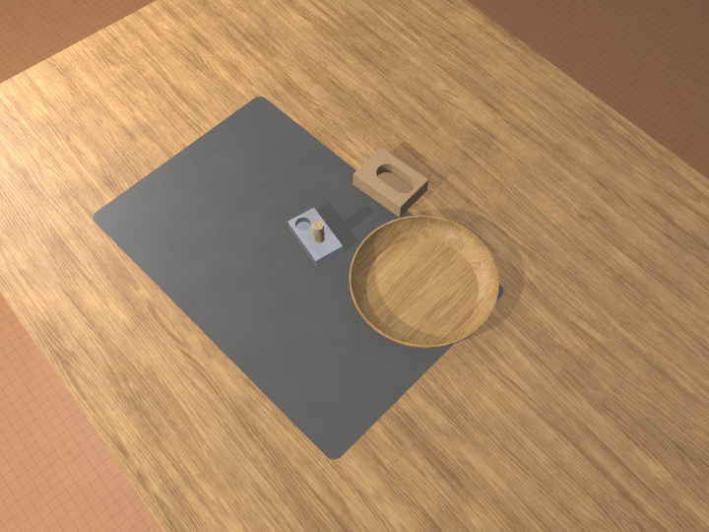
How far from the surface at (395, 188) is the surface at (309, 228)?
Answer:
15.4 centimetres
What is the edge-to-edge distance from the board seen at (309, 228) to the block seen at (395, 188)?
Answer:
8.1 centimetres
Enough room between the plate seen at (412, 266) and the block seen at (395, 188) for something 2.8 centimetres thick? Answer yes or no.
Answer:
no
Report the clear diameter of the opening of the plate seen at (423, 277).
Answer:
20.7 centimetres
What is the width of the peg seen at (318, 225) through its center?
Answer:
1.6 centimetres
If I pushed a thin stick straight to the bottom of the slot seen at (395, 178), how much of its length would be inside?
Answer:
2.1 centimetres
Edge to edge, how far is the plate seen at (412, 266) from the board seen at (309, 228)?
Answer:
2.5 centimetres
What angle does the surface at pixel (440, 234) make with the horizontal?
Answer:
36°
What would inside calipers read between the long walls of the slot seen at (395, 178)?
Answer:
3.4 centimetres
